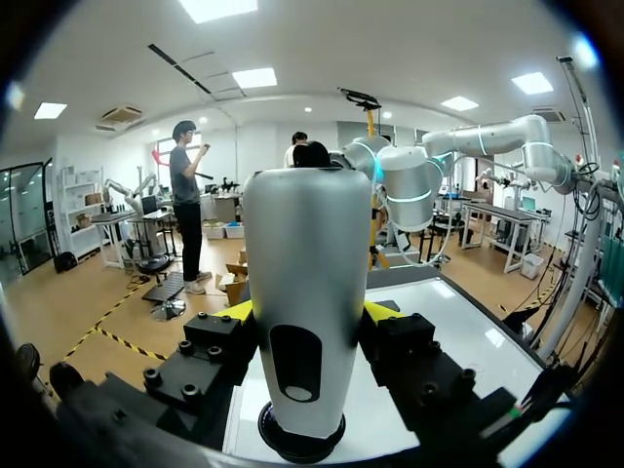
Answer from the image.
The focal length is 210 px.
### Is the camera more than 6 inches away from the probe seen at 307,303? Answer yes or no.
No

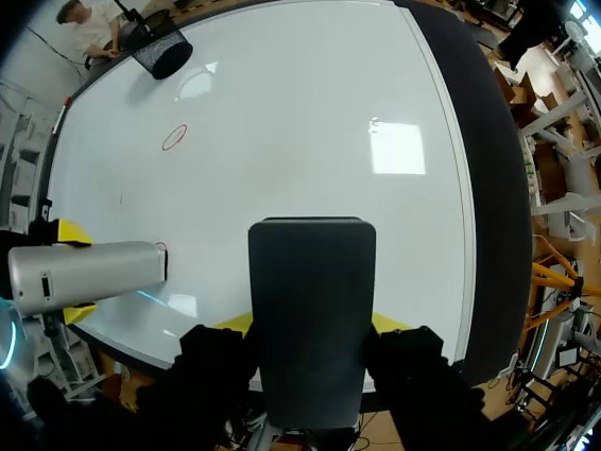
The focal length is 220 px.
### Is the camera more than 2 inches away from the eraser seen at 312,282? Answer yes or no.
Yes

